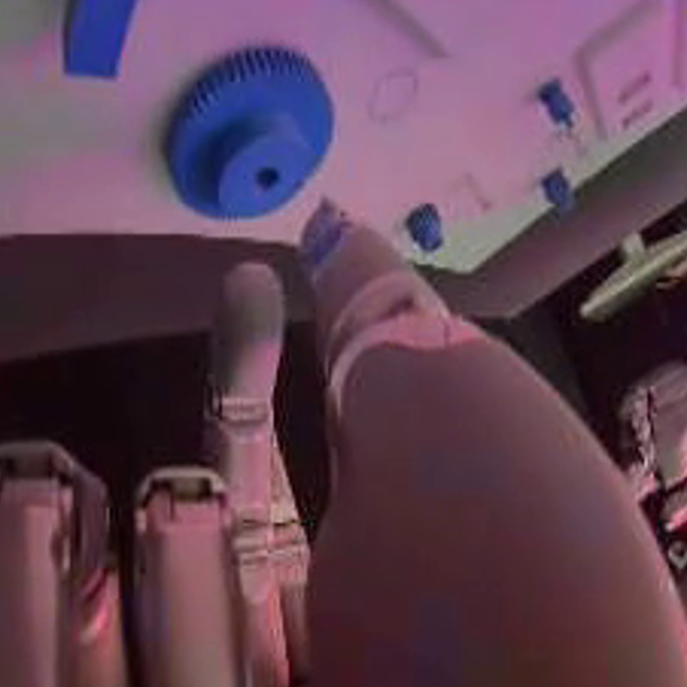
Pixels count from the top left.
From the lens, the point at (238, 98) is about 0.119 m away.
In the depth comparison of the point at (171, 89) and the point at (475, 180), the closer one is the point at (171, 89).
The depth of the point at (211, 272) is 0.220 m.
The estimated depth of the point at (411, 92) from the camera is 0.168 m.
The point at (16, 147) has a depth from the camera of 0.101 m.
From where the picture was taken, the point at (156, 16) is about 0.098 m away.
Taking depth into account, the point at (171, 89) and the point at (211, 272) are 0.108 m apart.
